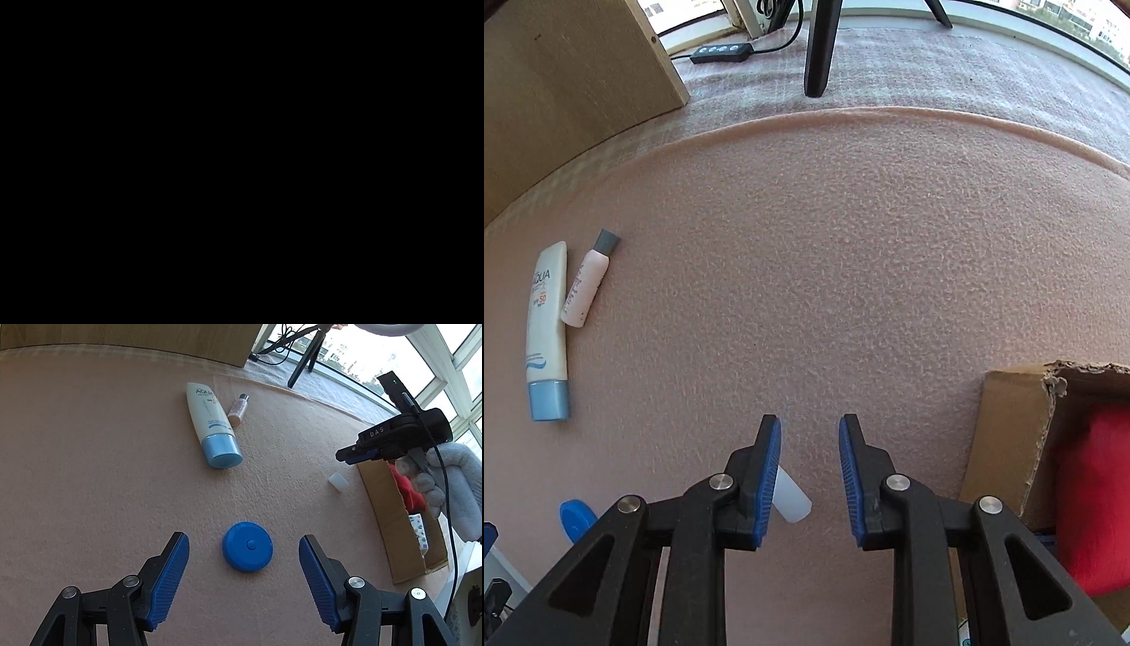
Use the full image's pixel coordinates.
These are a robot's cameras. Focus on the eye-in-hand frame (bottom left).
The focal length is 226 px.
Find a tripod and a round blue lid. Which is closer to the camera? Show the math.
Tripod: pixel (317, 343), depth ≈ 43.6 cm
Round blue lid: pixel (247, 550), depth ≈ 20.4 cm
Compare the depths: 20.4 < 43.6
Closer: round blue lid
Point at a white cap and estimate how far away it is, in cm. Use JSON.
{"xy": [338, 480], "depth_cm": 34.9}
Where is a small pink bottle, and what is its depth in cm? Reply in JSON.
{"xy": [236, 409], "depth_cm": 30.8}
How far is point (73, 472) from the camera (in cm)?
17.9
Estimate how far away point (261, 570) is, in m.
0.21
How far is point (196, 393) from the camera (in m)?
0.28
